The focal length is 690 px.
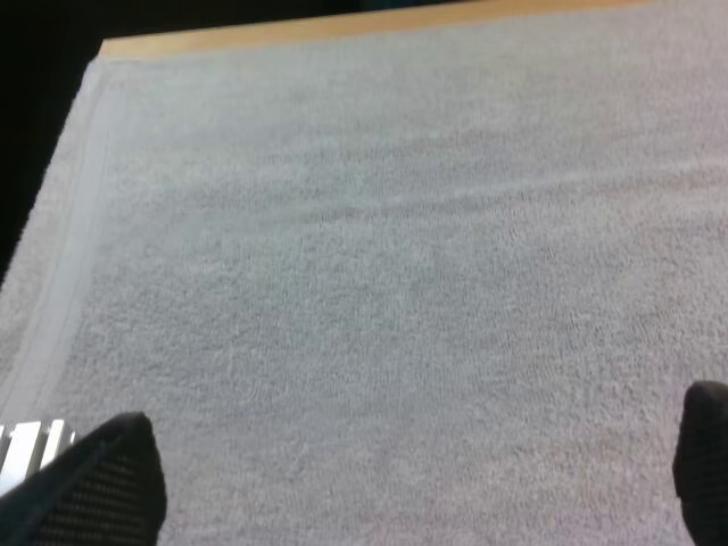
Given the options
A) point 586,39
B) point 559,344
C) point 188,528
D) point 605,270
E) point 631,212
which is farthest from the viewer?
point 586,39

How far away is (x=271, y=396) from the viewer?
1.228ft

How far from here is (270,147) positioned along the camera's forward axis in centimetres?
53.4

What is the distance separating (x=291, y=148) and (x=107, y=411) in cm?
24.5

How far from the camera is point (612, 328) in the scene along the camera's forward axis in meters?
0.387

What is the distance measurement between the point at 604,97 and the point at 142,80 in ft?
1.293

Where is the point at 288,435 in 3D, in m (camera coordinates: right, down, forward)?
(-0.046, 0.077, 0.357)

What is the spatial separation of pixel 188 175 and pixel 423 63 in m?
0.228

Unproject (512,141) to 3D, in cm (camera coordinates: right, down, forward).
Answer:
(9.9, -10.6, 51.4)

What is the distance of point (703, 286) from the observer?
0.404 metres

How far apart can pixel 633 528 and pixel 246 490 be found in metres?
0.179

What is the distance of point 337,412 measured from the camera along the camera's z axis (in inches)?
14.33

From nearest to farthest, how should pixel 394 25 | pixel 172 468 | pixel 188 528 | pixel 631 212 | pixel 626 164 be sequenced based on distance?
pixel 188 528 → pixel 172 468 → pixel 631 212 → pixel 626 164 → pixel 394 25

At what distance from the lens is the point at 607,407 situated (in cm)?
35.3

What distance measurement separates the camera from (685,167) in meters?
0.477

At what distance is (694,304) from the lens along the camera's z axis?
1.297 ft

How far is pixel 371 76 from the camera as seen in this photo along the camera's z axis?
0.593 metres

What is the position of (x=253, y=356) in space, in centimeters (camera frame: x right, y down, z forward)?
(-7.1, 4.0, 39.4)

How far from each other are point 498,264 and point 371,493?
167 mm

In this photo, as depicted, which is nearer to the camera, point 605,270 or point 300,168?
point 605,270

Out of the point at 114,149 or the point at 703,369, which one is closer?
the point at 703,369

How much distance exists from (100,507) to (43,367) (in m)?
0.358

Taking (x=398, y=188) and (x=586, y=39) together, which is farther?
(x=586, y=39)
